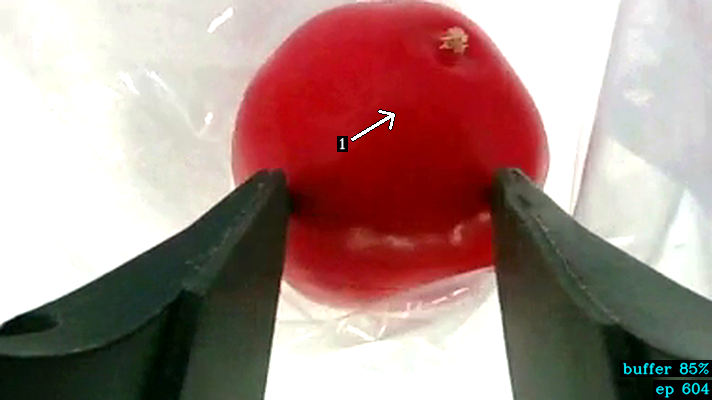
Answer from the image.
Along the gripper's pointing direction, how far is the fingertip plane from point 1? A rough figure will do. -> 8 mm
